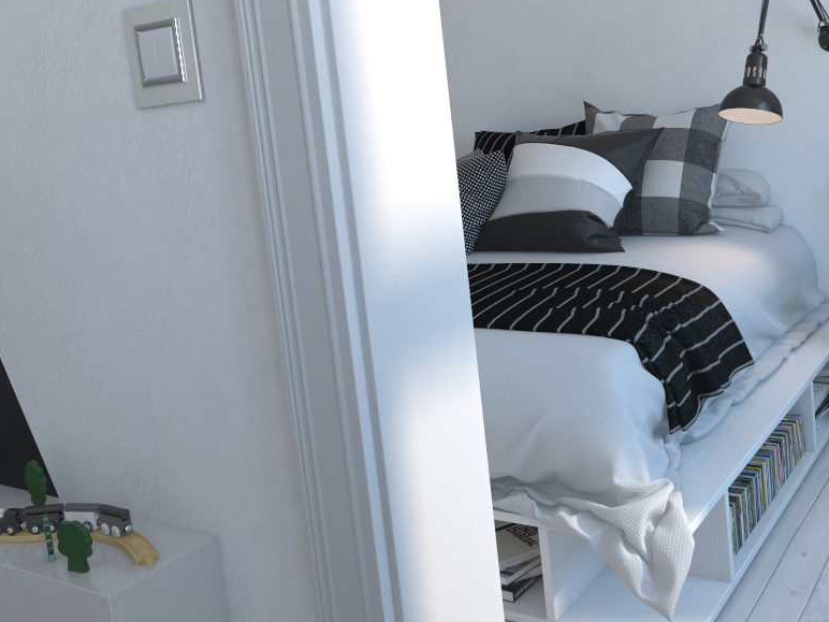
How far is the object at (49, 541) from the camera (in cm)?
126.7
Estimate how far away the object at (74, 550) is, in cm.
122.5
